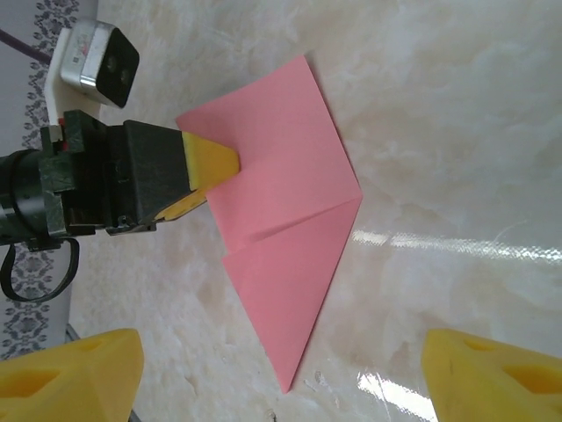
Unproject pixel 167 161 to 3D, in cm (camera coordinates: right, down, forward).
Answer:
(-6.2, -2.9, 18.9)

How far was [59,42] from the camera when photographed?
0.619 feet

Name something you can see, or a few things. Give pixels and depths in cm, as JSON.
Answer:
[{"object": "pale marbled table", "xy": [457, 132], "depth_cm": 14.9}]

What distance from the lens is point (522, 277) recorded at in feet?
0.418

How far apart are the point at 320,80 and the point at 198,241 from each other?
17.4 cm

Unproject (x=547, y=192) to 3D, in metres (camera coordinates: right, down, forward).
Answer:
(0.097, -0.008, 0.124)

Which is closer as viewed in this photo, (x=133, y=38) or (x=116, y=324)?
(x=116, y=324)

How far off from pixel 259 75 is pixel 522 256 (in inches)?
8.15

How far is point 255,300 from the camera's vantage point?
0.241 meters

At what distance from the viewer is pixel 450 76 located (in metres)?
0.154

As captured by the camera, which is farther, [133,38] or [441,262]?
[133,38]

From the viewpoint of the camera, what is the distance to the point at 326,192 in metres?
0.200

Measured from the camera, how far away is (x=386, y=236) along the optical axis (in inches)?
6.72

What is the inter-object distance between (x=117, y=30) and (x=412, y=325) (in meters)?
0.223

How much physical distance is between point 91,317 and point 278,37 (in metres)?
0.525

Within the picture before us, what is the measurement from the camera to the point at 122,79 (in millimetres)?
212

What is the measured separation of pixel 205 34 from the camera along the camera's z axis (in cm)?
32.9

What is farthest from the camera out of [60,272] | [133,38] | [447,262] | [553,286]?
[60,272]
